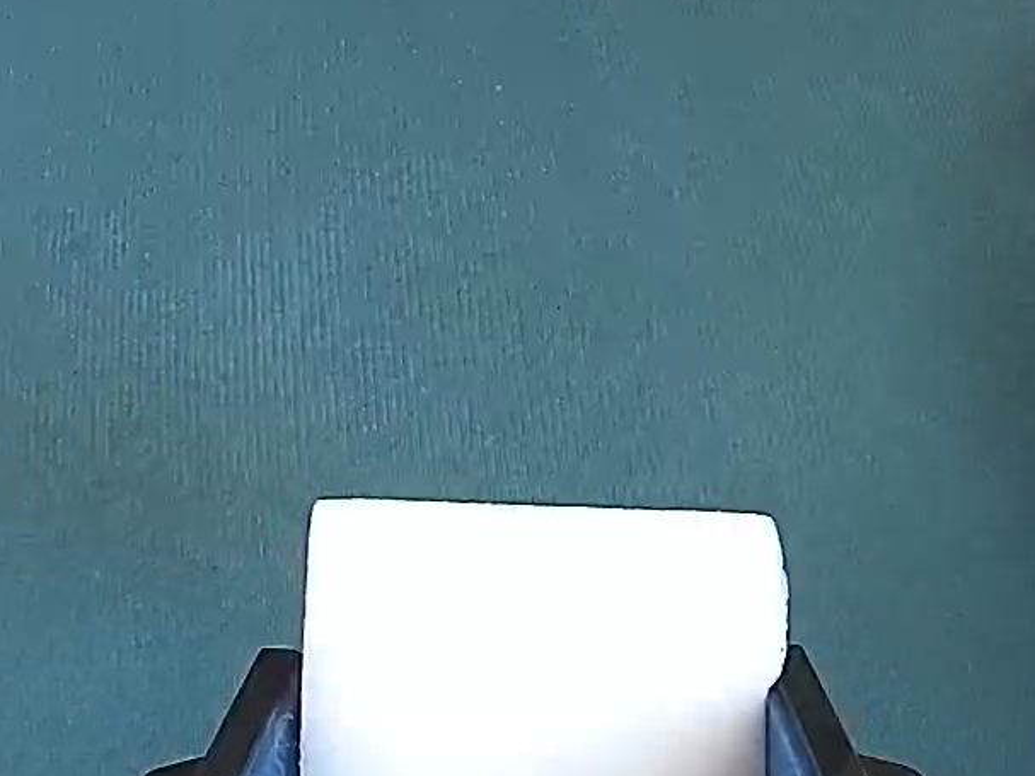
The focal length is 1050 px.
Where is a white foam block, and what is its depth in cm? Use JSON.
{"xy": [536, 696], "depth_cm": 10.5}
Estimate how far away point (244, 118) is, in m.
0.245
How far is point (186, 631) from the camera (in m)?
0.206
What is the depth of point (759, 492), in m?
0.229
